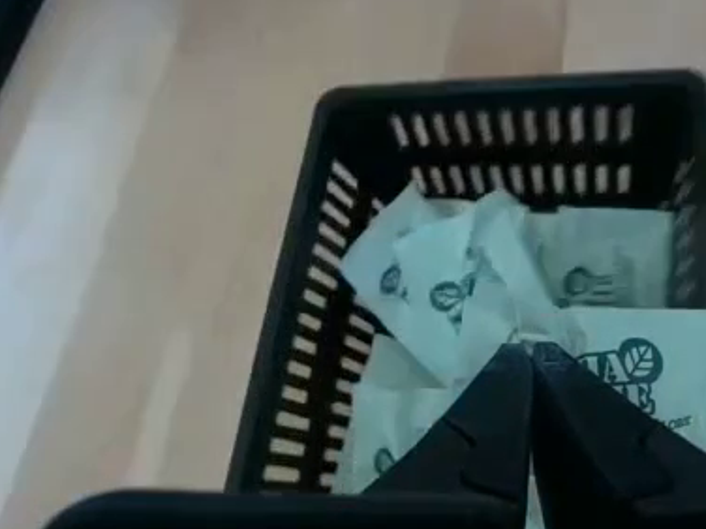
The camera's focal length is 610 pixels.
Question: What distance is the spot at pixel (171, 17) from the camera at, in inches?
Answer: The camera is separated from the spot at pixel (171, 17) by 12.8 inches.

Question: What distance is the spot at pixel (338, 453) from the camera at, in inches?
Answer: The camera is separated from the spot at pixel (338, 453) by 7.1 inches.

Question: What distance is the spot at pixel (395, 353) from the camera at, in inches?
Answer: The camera is separated from the spot at pixel (395, 353) by 6.7 inches.

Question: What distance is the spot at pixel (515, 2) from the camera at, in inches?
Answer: The camera is separated from the spot at pixel (515, 2) by 9.8 inches.

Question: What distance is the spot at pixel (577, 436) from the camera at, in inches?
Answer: The camera is separated from the spot at pixel (577, 436) by 2.7 inches.

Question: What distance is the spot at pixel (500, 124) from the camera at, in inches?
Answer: The camera is separated from the spot at pixel (500, 124) by 7.0 inches.

